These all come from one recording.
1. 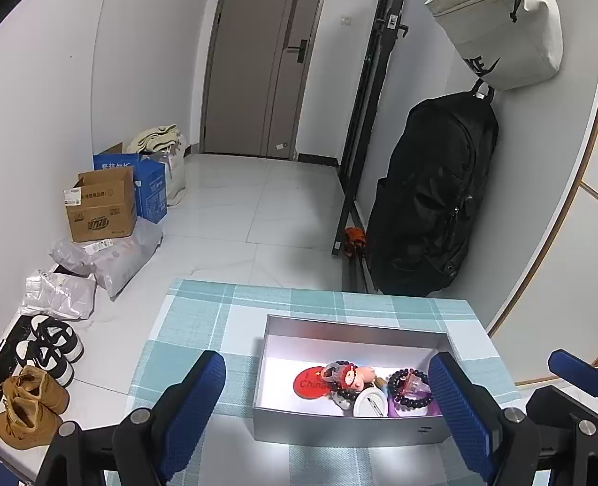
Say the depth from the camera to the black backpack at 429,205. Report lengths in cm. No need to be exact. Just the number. 48
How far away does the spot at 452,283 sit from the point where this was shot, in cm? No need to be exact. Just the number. 58
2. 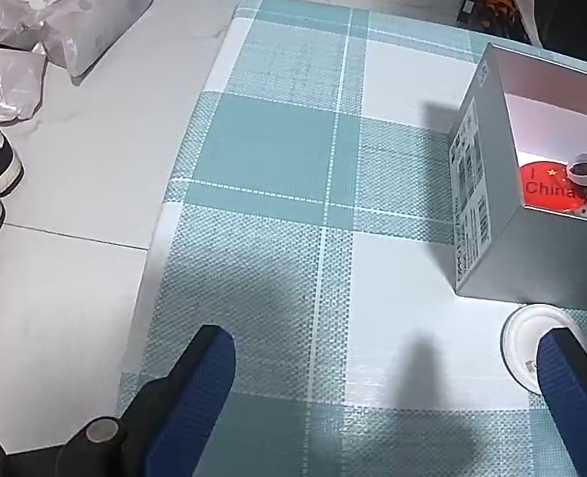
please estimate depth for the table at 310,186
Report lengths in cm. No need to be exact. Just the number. 21
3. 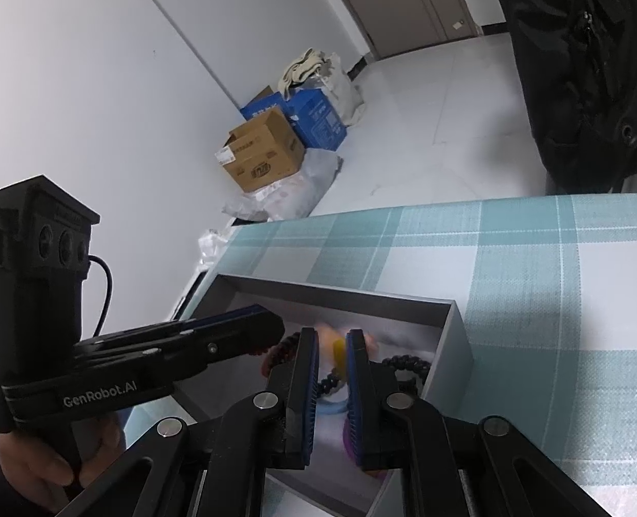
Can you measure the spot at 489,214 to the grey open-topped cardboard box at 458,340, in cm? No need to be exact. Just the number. 13
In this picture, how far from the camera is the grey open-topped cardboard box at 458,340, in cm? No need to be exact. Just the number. 13
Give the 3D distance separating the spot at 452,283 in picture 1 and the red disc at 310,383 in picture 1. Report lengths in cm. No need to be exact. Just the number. 47
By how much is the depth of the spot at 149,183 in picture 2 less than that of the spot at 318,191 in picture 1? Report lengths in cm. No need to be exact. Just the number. 119
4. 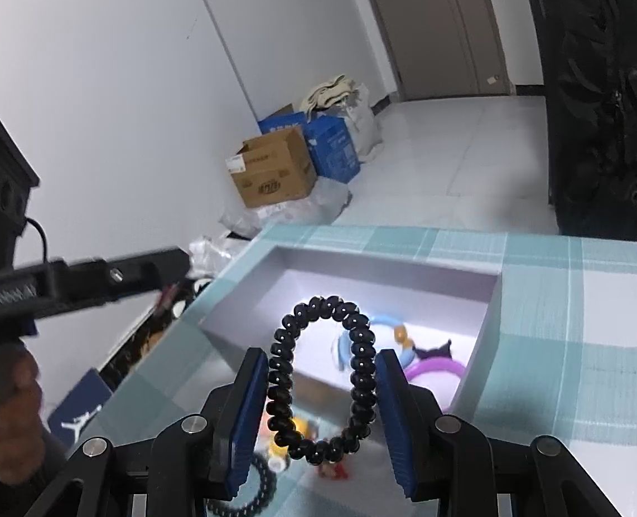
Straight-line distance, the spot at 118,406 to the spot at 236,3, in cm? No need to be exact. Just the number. 156
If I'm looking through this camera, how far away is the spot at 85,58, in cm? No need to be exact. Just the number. 76
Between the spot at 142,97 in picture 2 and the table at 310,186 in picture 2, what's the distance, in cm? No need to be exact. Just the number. 73
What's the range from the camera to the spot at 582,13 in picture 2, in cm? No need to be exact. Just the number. 44
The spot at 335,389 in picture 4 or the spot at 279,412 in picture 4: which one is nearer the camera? spot at 279,412 in picture 4
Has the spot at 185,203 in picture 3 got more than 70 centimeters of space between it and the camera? Yep.
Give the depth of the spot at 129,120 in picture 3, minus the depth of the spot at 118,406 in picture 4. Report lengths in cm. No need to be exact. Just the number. 62
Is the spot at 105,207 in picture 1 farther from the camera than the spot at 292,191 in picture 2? Yep.
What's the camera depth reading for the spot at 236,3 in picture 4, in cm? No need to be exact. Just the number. 117
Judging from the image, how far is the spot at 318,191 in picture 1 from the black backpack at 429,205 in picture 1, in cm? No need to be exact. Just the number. 147
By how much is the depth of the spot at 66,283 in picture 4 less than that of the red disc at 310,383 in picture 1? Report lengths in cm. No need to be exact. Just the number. 14
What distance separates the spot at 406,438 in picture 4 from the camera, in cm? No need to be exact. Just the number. 7
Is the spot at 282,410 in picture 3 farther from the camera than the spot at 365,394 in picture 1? Nope.
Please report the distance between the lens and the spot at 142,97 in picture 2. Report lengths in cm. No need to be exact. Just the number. 83
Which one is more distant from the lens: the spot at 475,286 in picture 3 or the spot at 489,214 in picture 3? spot at 489,214 in picture 3
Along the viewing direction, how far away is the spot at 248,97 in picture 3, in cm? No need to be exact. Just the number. 131
